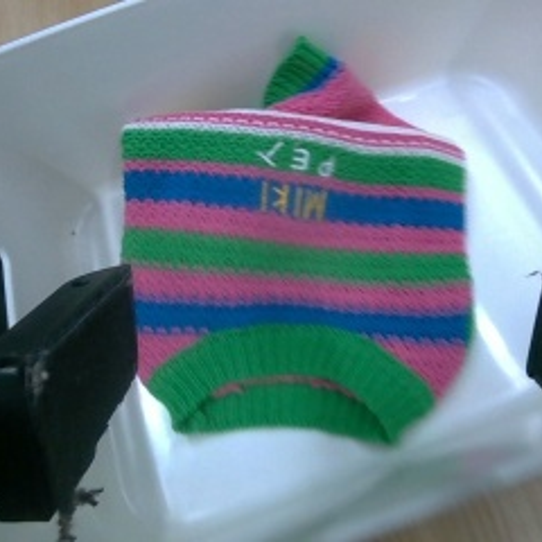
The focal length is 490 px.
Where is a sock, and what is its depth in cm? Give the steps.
Position in the image: (296, 287)
Endpoints: (295, 48), (295, 425)
Apparent span = 425 - 48 = 377 px
Physical span ≈ 17.4 cm
Depth = focal length × physical span / apparent span = 490 × 17.4 / 377 = 22.6 cm
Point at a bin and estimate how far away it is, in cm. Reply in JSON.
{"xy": [10, 136], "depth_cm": 21.4}
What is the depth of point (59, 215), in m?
0.249
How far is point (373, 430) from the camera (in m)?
0.209
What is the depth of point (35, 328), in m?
0.071
